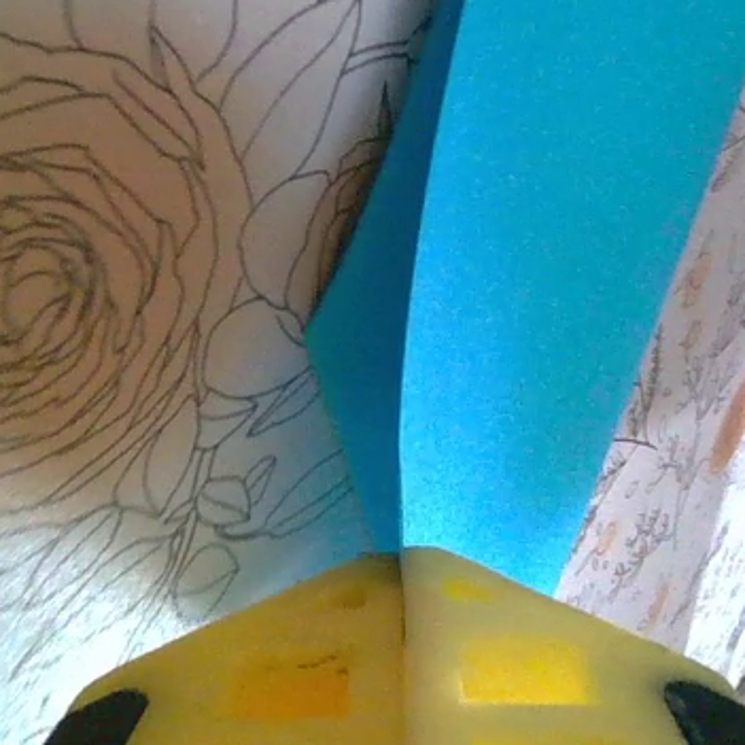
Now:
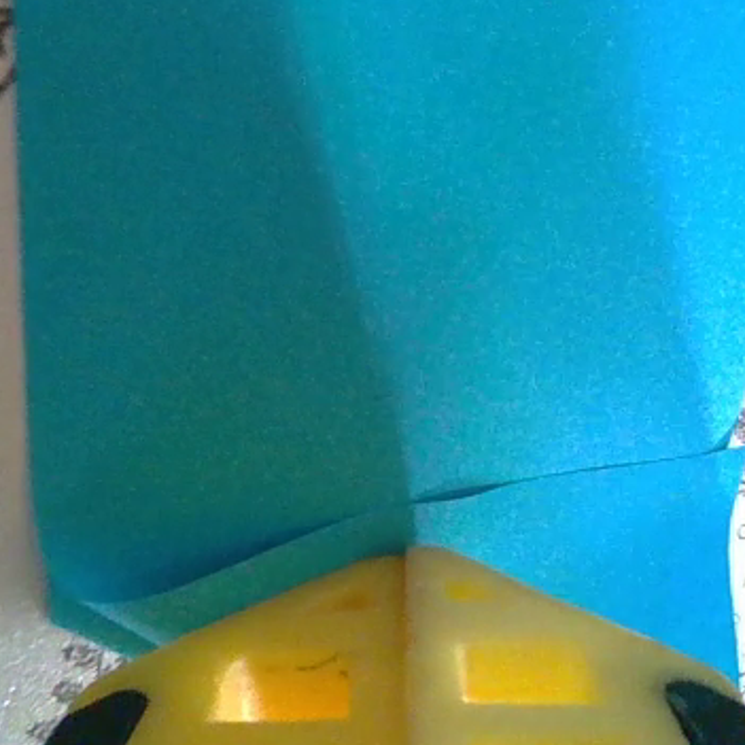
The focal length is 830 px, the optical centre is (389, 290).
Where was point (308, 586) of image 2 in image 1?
moved
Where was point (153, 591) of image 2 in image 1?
moved
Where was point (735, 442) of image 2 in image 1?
hidden
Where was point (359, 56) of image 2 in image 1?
out of view
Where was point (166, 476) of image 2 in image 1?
out of view
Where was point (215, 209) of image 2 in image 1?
out of view
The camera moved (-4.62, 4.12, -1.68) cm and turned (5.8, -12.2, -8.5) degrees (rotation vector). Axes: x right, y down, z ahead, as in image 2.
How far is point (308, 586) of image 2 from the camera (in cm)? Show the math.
In image 1: it moved, so can't triangulate
Depth by eye: about 8.2 cm
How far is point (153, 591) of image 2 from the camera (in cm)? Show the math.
In image 1: it moved, so can't triangulate
Depth by eye: about 7.4 cm
